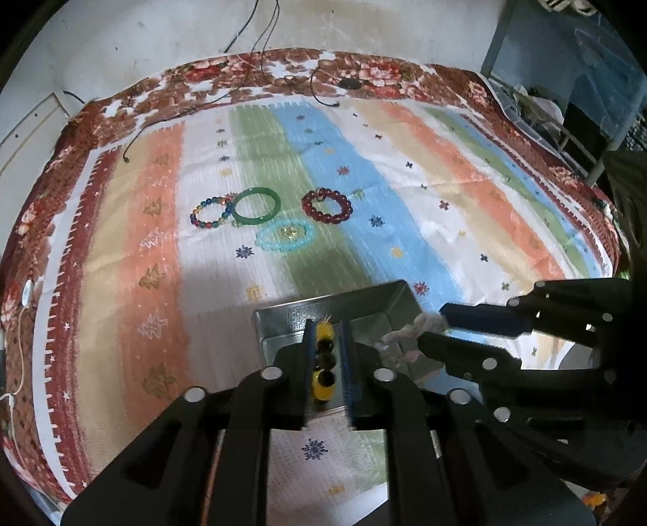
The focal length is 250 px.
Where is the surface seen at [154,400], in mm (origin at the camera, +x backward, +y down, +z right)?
(-178, 134, -174)

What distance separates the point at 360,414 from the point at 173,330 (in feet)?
0.797

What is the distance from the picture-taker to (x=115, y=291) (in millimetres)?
238

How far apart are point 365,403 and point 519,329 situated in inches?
4.00

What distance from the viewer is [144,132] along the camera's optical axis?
440 mm

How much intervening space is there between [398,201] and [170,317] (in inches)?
14.21

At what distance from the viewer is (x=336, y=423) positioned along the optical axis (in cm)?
20.0

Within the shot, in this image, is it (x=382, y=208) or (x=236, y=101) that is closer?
(x=382, y=208)

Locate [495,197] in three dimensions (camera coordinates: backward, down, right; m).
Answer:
(-0.441, -0.154, 0.370)

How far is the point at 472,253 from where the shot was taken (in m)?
0.338

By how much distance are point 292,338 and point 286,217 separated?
0.173m

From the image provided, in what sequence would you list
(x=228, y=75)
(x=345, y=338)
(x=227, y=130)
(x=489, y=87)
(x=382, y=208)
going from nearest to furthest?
(x=345, y=338) < (x=382, y=208) < (x=227, y=130) < (x=228, y=75) < (x=489, y=87)

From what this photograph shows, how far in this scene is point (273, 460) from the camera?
0.563 feet

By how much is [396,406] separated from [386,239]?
0.957 ft

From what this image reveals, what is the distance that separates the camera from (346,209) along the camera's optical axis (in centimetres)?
35.6

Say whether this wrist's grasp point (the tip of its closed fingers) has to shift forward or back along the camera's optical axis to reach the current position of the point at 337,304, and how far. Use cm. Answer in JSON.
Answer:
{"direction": "forward", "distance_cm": 8.8}

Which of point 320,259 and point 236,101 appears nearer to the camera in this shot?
point 320,259

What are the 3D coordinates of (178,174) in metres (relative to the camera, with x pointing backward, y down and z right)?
(-0.365, -0.167, -0.265)

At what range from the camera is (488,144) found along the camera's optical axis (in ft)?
2.062

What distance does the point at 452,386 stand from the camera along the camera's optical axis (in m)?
0.226

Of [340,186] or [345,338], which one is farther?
[340,186]

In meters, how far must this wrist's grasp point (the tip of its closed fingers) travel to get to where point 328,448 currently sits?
0.144

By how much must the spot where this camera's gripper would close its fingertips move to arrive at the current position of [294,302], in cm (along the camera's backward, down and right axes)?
(-6.7, -0.6, -2.6)

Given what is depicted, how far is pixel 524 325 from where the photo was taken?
10.0 centimetres

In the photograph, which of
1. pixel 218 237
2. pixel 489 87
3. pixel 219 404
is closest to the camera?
pixel 219 404

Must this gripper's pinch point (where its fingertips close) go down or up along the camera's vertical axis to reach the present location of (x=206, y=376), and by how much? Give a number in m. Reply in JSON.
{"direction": "down", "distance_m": 0.072}

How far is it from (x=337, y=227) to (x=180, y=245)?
0.216 m
